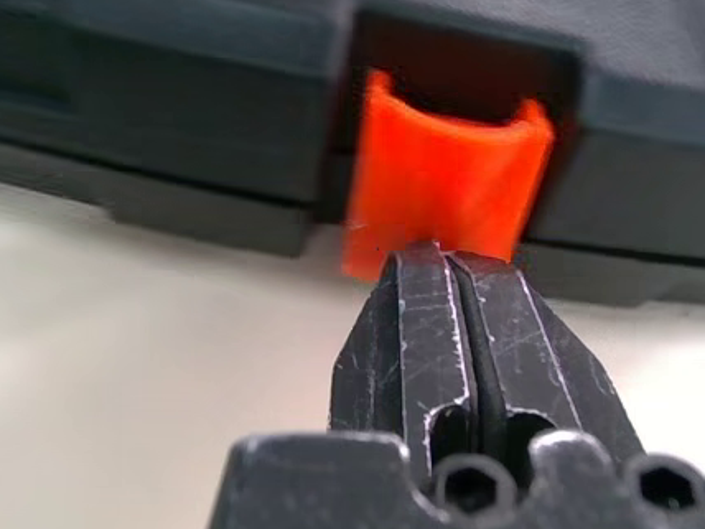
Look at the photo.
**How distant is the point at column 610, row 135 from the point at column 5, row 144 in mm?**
They're about 98 mm apart.

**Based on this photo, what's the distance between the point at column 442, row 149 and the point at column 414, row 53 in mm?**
Approximately 15 mm.

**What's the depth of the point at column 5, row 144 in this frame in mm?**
The point at column 5, row 144 sits about 112 mm away.

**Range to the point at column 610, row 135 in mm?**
93 mm, roughly.

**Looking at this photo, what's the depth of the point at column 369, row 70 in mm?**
98 mm.

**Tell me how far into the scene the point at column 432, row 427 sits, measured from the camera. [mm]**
Approximately 62 mm.

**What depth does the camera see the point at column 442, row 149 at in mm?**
Maybe 95 mm.

